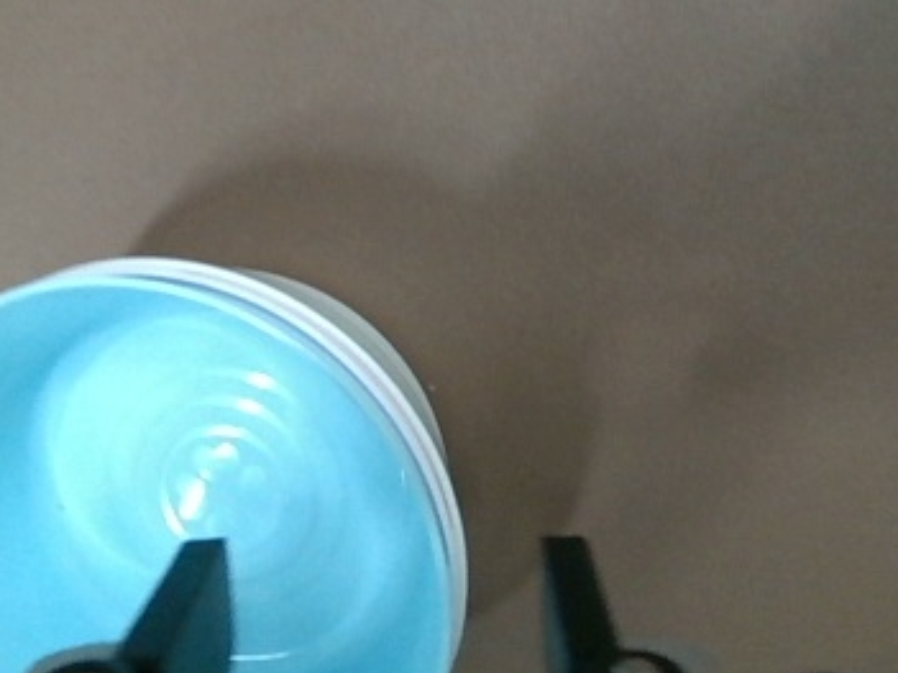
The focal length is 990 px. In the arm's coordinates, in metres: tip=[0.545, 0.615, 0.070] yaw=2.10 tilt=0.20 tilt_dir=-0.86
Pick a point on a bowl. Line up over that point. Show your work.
Bowl: pixel (134, 502)
Spot straight below the gripper: (453, 446)
Offset right in the picture ~ -0.067 m
Offset up in the picture ~ -0.010 m
Picture right, in the arm's axes = (cos(yaw), sin(yaw)) = (cos(2.10), sin(2.10)) = (-0.505, 0.863)
Picture up, in the arm's axes = (-sin(yaw), cos(yaw)) = (-0.863, -0.505)
Move = offset right * picture right + offset up * picture up = -0.067 * (-0.505, 0.863) + (-0.010) * (-0.863, -0.505) = (0.042, -0.053) m
New position = tip + move = (0.545, 0.615) + (0.042, -0.053) = (0.587, 0.562) m
Length of the move = sqrt(0.042**2 + (-0.053)**2) = 0.068 m
Lined up to begin with (within 0.02 m)? 0.068 >= 0.02, so no
